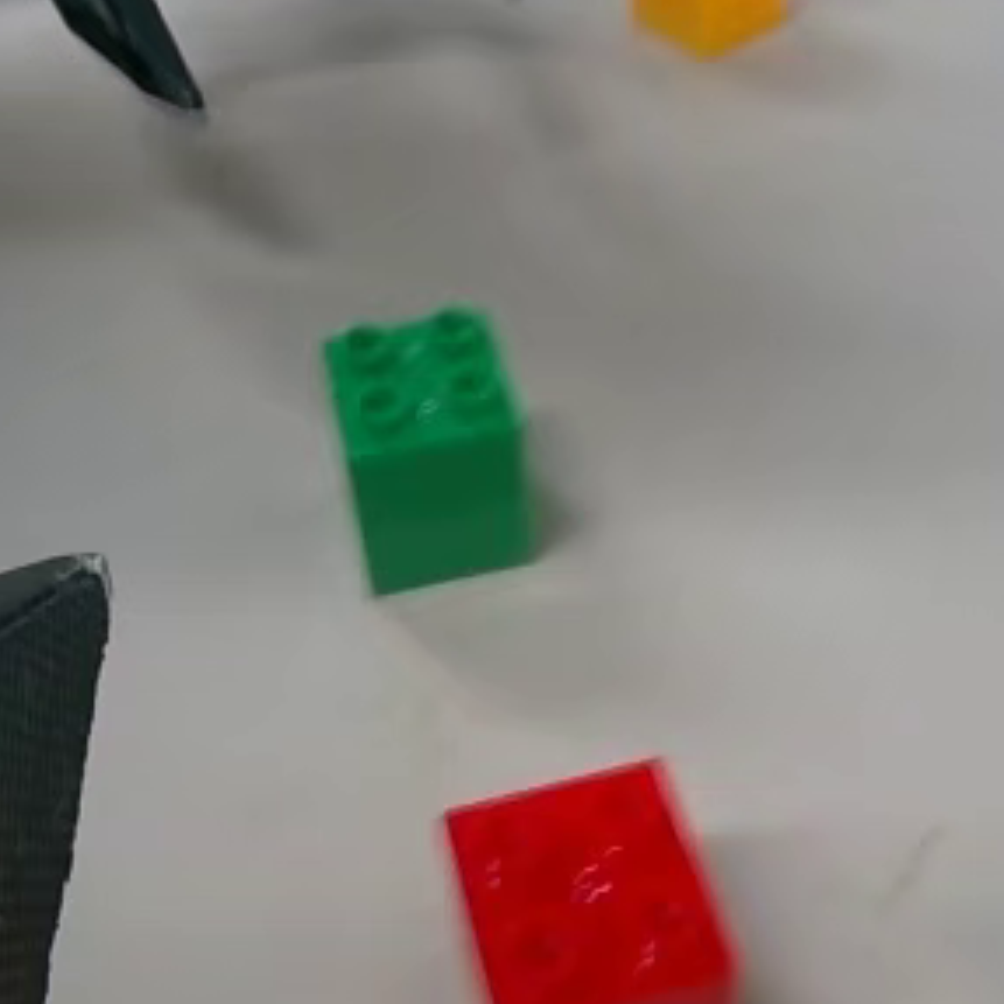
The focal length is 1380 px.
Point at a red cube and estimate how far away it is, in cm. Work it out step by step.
Position in the image: (606, 963)
Edges: (481, 972), (715, 913)
Span in the image = √((715 − 481)² + (972 − 913)²) = 241 px
True span ≈ 3.0 cm
Distance = focal length × true span / span in the image = 1380 × 3.0 / 241 = 17.2 cm
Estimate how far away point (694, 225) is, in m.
0.329
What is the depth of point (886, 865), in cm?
21.1
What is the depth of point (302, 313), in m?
0.314
